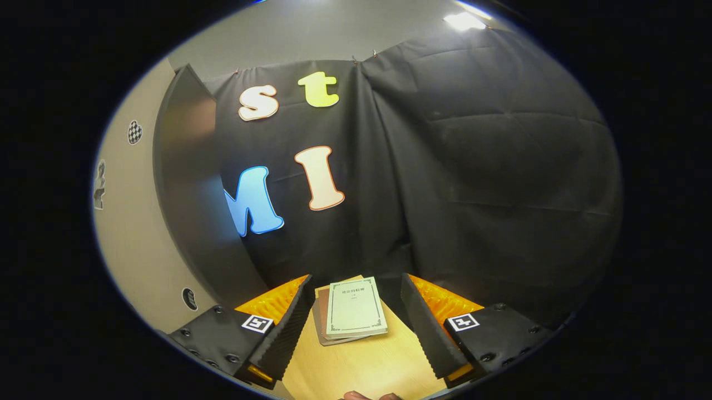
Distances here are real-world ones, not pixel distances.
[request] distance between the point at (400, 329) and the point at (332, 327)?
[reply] Around 23 cm
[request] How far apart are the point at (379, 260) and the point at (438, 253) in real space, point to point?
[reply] Around 34 cm
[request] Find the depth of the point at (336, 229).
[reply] Around 82 cm
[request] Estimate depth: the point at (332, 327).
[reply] Around 38 cm
